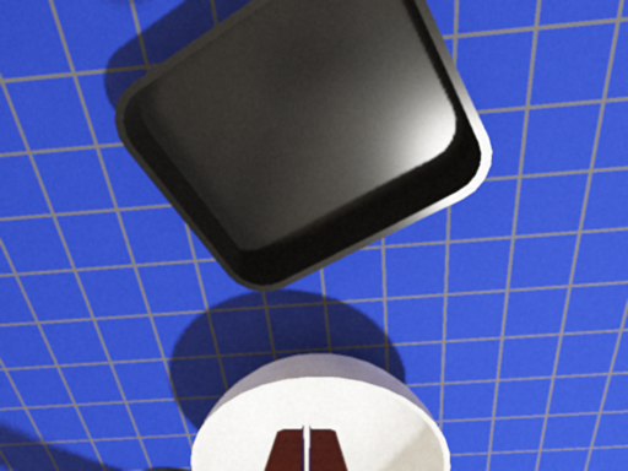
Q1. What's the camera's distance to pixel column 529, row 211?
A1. around 30.2 cm

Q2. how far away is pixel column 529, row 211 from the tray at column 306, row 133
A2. around 14.5 cm

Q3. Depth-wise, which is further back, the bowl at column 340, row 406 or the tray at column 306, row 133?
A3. the bowl

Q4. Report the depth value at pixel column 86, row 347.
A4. around 35.9 cm

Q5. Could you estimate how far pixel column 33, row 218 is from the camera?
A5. around 31.0 cm

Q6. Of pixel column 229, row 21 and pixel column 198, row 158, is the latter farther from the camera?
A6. yes

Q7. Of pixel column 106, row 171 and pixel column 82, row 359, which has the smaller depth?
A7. pixel column 106, row 171

